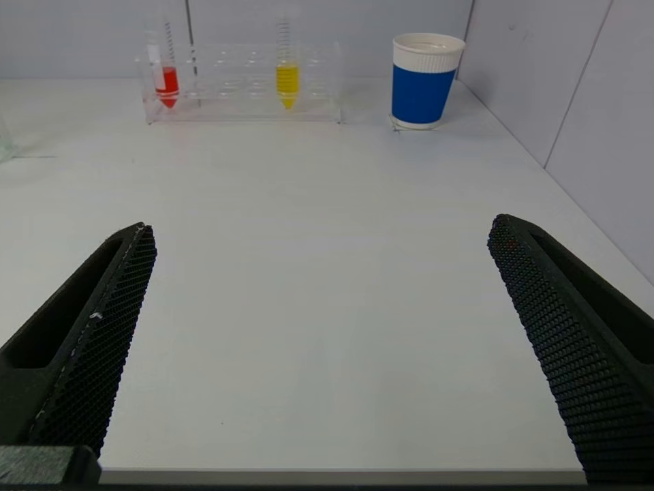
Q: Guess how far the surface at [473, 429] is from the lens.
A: 23.0 cm from the camera.
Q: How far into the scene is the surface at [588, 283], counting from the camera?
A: About 9.7 cm.
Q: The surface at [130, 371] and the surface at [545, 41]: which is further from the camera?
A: The surface at [545, 41] is farther.
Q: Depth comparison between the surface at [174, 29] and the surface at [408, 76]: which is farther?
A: The surface at [174, 29] is the farther one.
